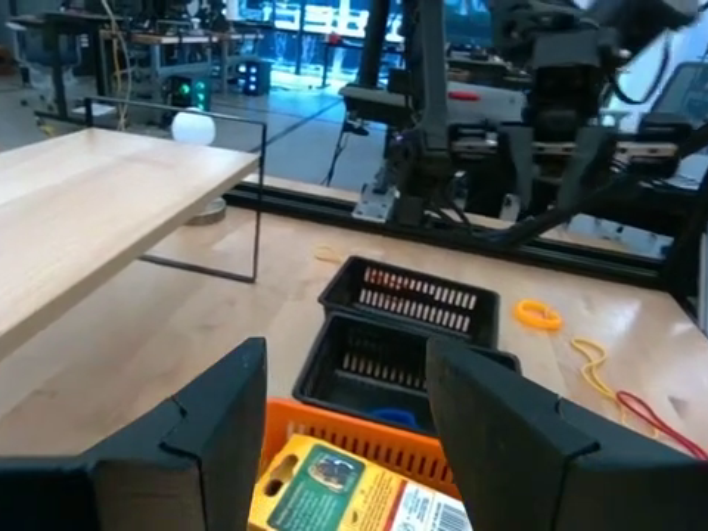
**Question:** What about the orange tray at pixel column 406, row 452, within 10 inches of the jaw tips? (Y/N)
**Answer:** Y.

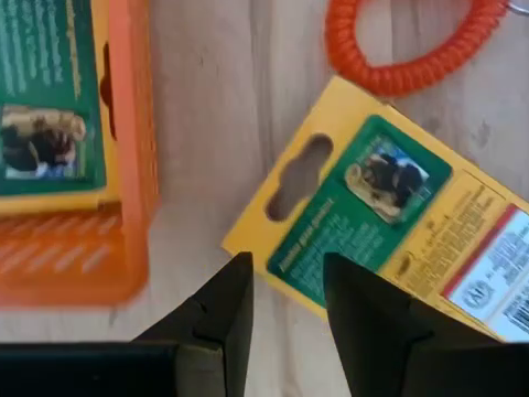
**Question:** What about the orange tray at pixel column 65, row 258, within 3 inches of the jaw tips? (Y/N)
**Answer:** Y.

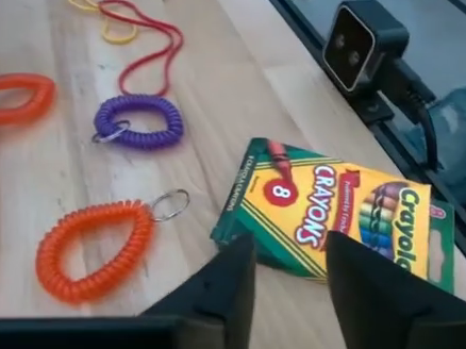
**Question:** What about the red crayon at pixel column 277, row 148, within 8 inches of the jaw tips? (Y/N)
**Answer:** Y.

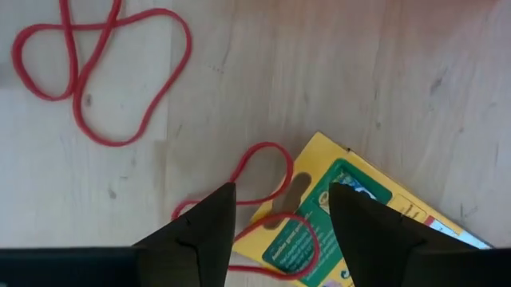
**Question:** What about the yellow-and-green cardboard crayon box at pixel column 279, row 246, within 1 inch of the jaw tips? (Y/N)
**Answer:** N.

